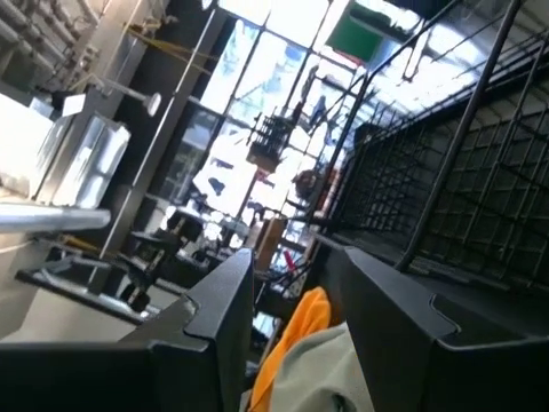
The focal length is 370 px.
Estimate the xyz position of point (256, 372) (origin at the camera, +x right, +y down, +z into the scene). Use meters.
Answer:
(-0.035, 0.327, 0.734)

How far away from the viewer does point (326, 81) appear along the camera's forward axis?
14.585ft

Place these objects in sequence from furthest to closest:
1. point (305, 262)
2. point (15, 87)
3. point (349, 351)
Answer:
point (15, 87)
point (305, 262)
point (349, 351)

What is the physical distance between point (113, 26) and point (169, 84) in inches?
34.55

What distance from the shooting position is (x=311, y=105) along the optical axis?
441.6 centimetres

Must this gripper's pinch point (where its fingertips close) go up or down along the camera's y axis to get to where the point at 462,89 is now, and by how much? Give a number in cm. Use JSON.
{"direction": "up", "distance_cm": 15.9}

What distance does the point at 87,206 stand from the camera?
4099mm

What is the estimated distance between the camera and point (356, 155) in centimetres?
78.6

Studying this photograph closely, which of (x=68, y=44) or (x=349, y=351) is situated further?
(x=68, y=44)

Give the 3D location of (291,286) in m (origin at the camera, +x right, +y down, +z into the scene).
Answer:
(0.037, 0.178, 0.827)

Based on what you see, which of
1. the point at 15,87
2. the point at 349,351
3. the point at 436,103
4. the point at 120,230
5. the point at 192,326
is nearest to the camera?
the point at 192,326

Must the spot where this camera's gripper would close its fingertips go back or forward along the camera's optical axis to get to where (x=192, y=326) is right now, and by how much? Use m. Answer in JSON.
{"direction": "back", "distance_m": 0.047}

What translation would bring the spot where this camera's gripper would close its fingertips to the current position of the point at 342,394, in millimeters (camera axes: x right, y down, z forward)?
(49, 144, 212)

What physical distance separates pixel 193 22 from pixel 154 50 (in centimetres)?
57.7

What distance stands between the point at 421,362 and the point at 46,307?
488.7 cm

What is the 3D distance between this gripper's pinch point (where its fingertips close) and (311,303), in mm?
588

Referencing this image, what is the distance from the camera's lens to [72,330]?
13.324 feet

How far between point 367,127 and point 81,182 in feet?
12.81

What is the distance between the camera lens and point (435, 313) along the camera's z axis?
69 millimetres

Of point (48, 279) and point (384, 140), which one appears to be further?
point (48, 279)

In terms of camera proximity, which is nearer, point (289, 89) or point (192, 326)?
point (192, 326)

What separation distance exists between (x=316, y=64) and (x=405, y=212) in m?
4.27

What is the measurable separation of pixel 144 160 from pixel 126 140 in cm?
31.4

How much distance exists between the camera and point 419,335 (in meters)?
0.07

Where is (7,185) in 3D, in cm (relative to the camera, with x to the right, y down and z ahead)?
(-247.2, -18.5, 339.2)

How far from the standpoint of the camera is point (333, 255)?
29.03 inches

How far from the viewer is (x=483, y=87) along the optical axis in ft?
0.66
